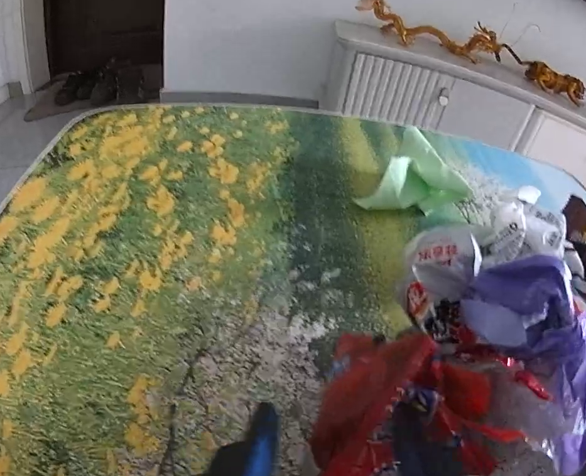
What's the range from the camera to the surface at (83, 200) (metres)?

It's about 0.253 m away.

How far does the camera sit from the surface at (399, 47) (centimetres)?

The depth is 96.7 cm.

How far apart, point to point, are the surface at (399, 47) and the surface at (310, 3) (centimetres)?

Roughly 36.7 cm in a straight line.

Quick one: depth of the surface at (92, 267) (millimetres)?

Around 207 mm.

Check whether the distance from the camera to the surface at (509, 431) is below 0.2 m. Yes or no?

yes

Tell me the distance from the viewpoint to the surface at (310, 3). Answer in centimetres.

It's 110.9 cm away.

